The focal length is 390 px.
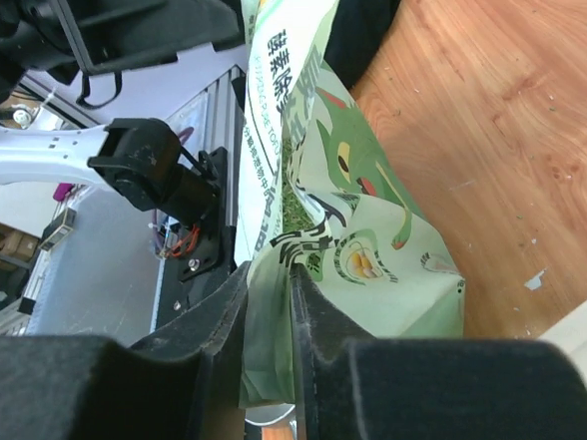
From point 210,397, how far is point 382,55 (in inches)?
18.15

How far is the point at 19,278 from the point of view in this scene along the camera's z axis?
370.7cm

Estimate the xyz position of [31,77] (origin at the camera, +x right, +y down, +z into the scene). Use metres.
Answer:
(-0.460, -0.251, 0.670)

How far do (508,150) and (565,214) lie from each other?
2.70 inches

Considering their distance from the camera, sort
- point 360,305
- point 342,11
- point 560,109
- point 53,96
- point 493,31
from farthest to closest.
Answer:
point 53,96 → point 342,11 → point 493,31 → point 560,109 → point 360,305

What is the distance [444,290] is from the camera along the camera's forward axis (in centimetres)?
18.6

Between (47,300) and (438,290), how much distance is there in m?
0.74

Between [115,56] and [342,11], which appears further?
[342,11]

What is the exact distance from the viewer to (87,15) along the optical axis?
193 mm

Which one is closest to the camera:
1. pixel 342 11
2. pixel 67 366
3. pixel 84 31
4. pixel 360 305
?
pixel 67 366

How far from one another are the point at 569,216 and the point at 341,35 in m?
0.30

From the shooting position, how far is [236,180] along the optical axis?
52.1 centimetres

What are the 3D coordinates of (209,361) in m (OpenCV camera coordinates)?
(-0.013, 0.023, 0.062)

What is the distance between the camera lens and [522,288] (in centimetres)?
24.7

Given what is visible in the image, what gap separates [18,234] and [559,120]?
14.294ft

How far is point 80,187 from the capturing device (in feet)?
2.92

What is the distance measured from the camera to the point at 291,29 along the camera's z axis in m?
0.15

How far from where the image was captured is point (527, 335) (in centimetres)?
23.3

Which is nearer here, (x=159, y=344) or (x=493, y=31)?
(x=159, y=344)

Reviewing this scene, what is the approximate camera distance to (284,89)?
149mm

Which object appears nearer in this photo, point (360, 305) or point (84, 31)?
point (360, 305)

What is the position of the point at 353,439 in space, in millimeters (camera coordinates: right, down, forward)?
(5, 19, 33)

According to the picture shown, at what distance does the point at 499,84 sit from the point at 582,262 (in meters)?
0.17
